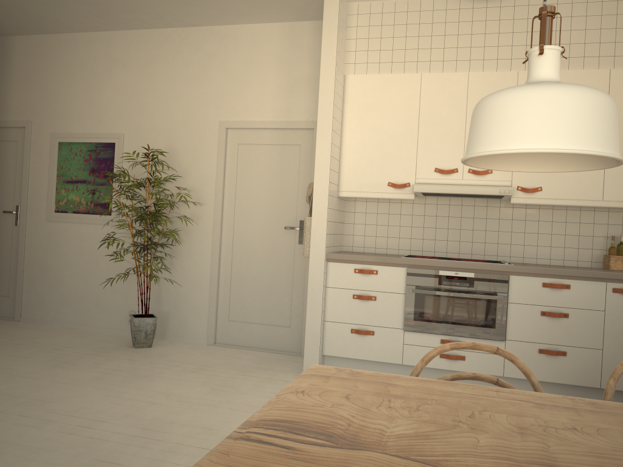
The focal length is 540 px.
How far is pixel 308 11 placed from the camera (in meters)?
4.47

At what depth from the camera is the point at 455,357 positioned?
3.75 m

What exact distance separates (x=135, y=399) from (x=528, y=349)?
2573 mm

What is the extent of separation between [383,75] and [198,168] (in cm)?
188

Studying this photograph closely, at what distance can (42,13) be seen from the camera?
4849 millimetres

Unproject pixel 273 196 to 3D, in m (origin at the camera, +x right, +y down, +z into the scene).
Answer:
(-0.34, -0.29, 4.78)

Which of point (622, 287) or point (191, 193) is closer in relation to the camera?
point (622, 287)

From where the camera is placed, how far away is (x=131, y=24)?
4.98 m

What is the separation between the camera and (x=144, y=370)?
396 centimetres

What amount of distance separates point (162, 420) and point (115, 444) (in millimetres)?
380

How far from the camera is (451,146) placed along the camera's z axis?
4.01m

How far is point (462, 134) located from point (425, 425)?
10.9 feet

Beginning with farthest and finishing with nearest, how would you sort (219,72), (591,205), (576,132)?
(219,72), (591,205), (576,132)

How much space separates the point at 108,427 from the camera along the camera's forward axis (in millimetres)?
2831

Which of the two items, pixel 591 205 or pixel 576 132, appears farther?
pixel 591 205

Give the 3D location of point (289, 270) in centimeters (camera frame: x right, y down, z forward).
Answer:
(-19, 36, 472)

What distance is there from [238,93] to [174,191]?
107 centimetres

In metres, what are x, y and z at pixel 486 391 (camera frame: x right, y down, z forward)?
(0.40, 0.37, 1.22)

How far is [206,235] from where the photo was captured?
4.90 m

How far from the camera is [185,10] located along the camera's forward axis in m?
4.60

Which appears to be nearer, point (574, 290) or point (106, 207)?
point (574, 290)

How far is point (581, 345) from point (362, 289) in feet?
4.91

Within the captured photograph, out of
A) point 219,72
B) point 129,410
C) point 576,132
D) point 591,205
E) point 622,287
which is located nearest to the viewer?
point 576,132
